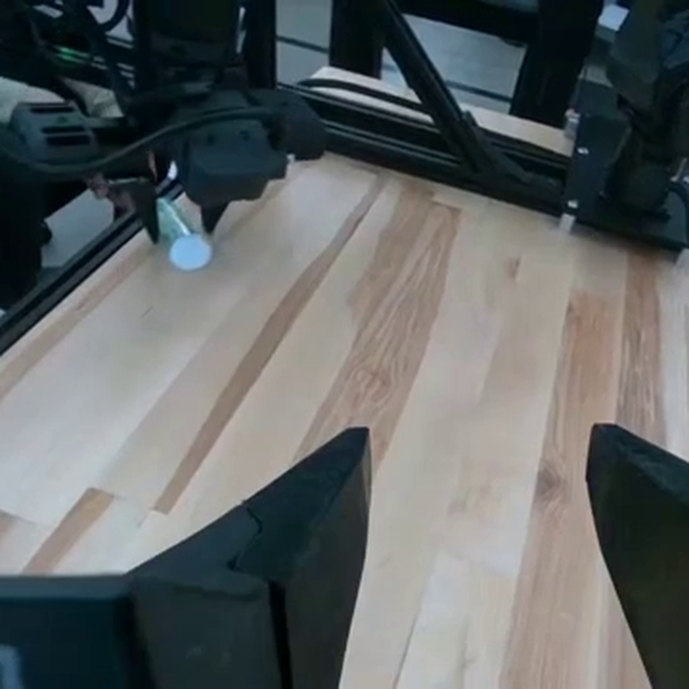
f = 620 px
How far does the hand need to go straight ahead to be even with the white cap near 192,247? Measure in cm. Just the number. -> 34.4
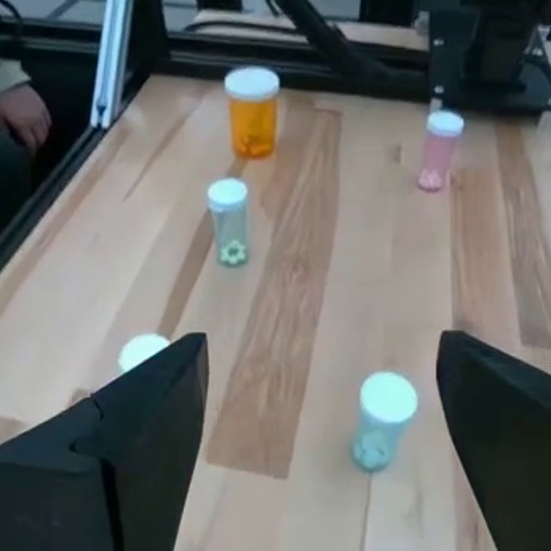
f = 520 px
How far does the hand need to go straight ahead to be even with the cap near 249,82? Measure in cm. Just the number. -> 36.3
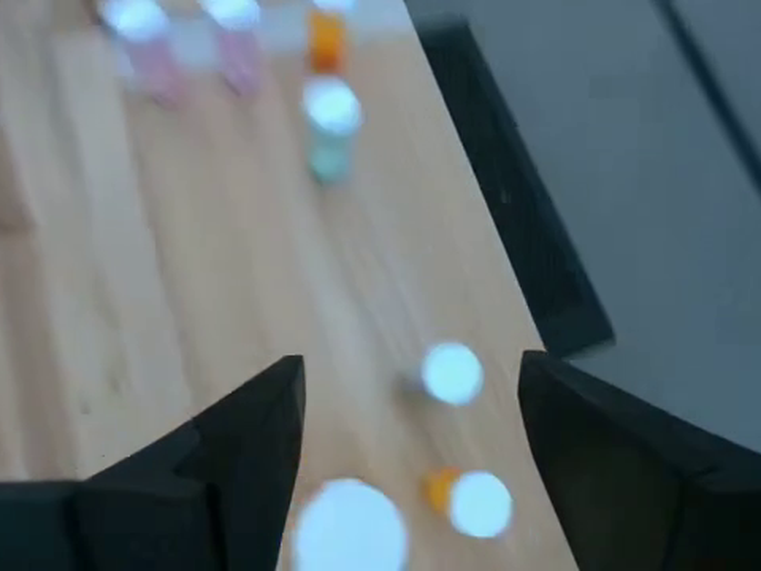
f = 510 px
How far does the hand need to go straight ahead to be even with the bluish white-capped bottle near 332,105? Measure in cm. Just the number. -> 17.6
